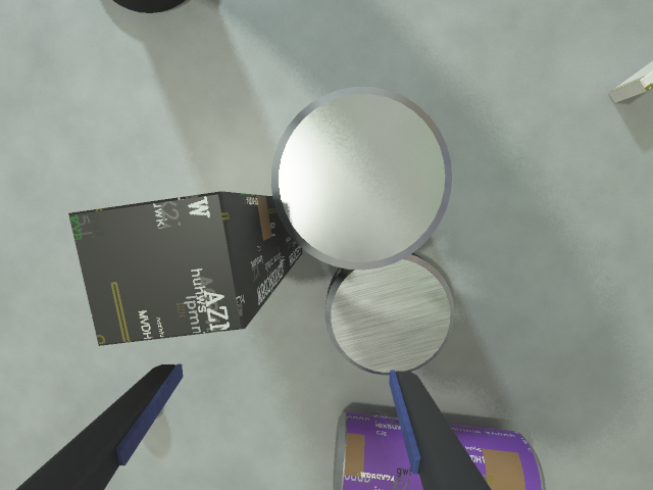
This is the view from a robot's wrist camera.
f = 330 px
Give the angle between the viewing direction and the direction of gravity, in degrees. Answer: 8
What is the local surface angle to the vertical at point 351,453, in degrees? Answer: 51
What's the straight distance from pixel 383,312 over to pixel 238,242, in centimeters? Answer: 13.7
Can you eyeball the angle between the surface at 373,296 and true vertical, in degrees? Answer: 90
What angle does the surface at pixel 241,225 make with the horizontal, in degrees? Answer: 90
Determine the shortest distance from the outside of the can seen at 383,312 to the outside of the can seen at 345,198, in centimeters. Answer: 0.6
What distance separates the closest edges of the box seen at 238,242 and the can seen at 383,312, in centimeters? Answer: 2.8
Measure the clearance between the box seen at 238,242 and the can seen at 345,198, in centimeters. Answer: 0.5
